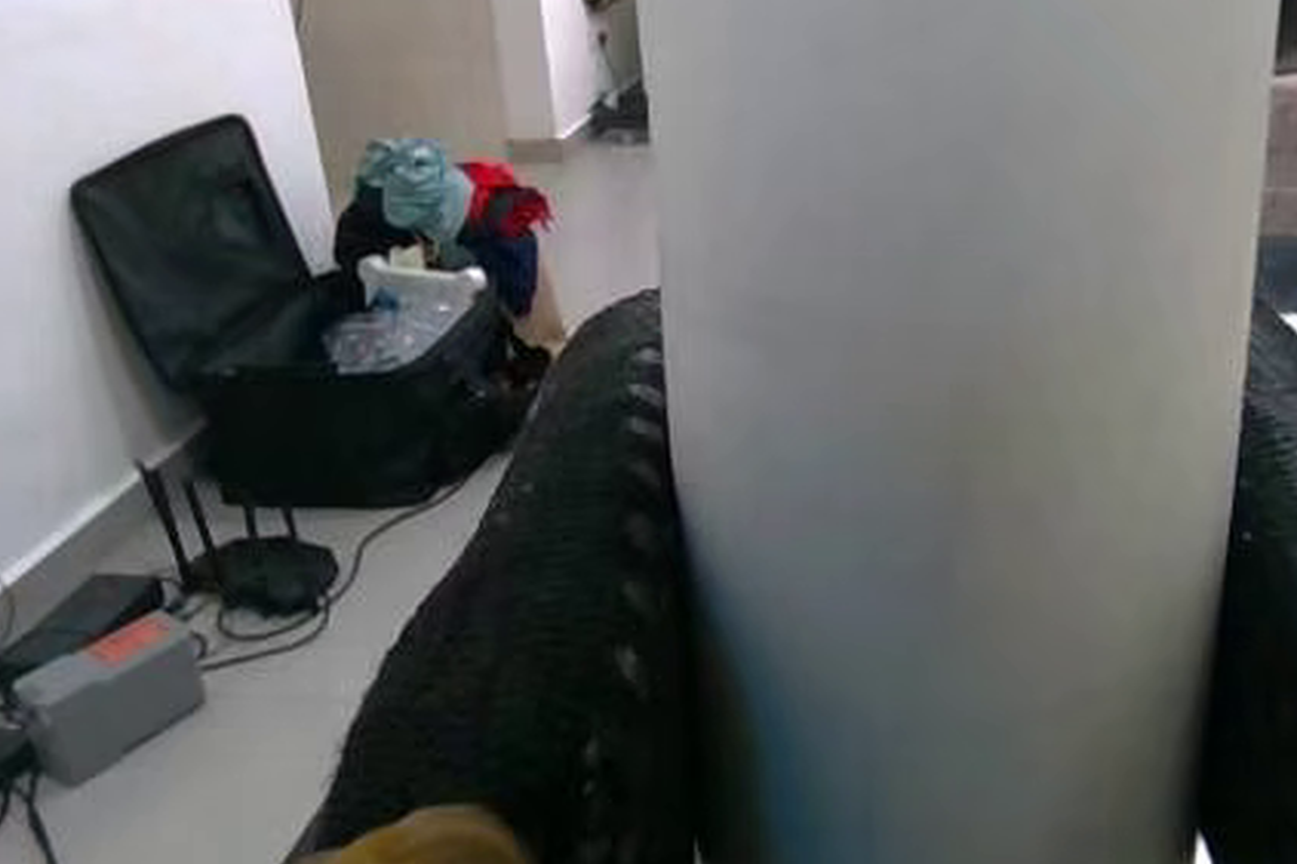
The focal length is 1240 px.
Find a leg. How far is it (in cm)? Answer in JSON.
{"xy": [945, 213], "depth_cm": 5.6}
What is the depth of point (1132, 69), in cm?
5.7
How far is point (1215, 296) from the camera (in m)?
0.061
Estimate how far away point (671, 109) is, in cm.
6.4
